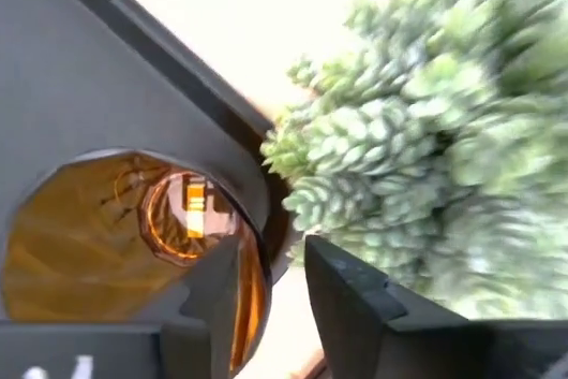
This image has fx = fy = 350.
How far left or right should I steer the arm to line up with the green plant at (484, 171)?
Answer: right by 4.9cm
